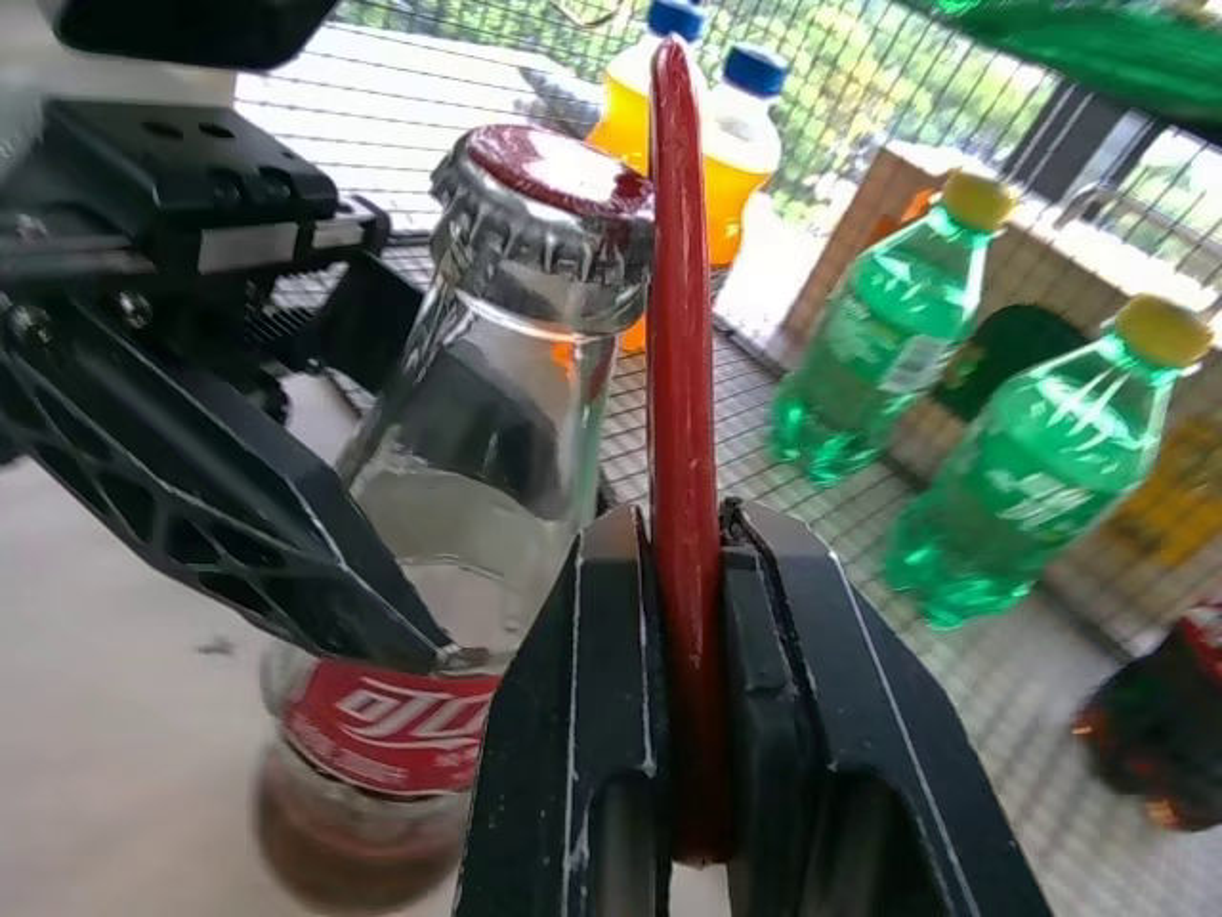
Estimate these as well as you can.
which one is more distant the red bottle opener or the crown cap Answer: The crown cap
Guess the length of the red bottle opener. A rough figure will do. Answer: Around 4 inches
